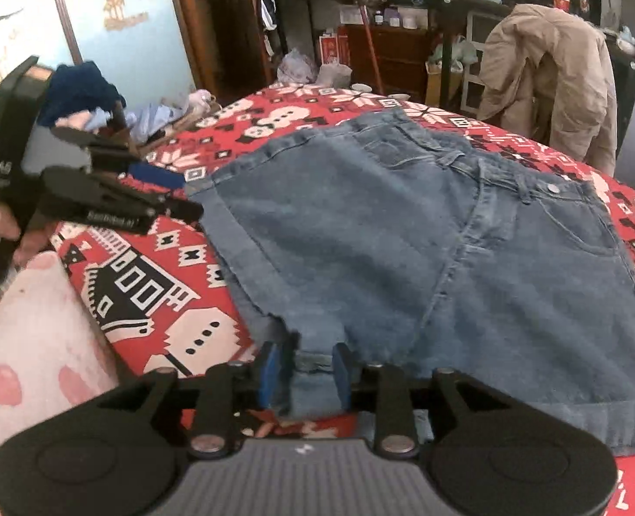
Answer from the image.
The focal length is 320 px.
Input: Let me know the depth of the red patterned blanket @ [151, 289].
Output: 27.8 centimeters.
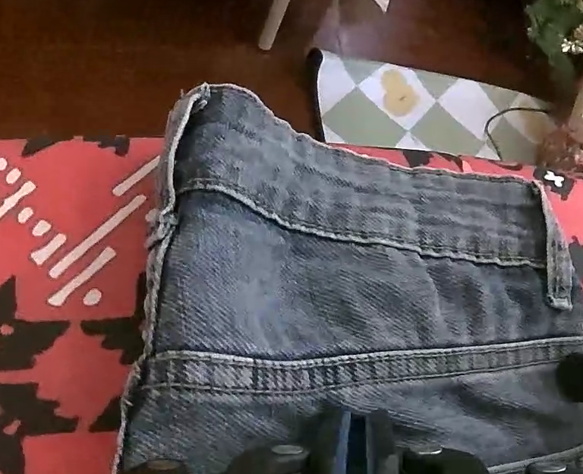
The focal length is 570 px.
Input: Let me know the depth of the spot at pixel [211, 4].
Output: 104.7 centimeters.
